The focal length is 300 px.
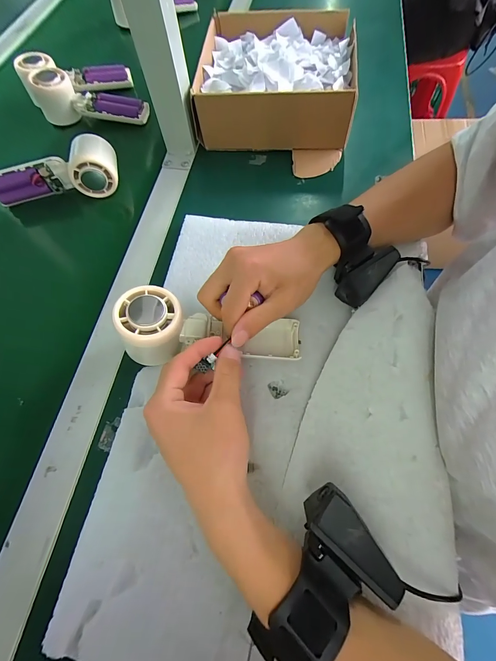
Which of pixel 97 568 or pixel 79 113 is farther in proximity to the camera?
pixel 79 113

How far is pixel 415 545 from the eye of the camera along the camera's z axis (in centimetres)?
22.6

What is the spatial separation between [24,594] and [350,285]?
36.4cm

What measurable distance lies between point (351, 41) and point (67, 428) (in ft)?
1.98

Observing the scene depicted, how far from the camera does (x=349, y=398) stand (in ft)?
0.85

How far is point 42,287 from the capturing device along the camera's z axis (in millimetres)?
588

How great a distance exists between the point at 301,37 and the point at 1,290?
65.3cm

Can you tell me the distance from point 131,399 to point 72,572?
5.16 inches

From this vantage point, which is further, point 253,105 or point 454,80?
point 454,80

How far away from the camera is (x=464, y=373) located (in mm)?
231

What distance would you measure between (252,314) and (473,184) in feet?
0.76

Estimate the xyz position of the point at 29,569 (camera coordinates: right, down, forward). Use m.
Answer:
(-0.172, 0.188, 0.238)

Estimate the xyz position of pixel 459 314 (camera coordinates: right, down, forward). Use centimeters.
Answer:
(17.3, -1.3, 24.9)

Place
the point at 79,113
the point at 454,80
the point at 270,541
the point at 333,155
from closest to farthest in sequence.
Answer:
the point at 270,541 → the point at 333,155 → the point at 79,113 → the point at 454,80

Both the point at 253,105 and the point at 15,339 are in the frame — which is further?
the point at 15,339

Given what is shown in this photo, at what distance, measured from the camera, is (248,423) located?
268 mm

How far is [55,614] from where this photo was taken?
0.21m

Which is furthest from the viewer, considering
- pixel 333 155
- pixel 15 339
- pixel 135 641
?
pixel 15 339

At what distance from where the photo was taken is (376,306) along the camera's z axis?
11.35 inches

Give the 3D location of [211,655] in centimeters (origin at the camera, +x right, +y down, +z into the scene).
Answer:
(-2.5, 21.9, 20.5)

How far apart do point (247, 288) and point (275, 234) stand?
0.13 m

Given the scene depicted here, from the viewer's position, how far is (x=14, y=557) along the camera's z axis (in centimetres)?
24.0

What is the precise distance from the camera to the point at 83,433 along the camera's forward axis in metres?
0.28
